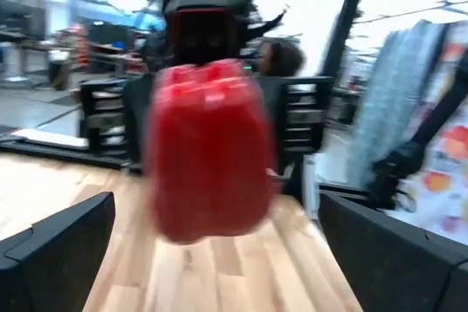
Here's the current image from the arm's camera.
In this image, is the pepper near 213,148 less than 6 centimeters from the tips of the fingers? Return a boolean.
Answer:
True
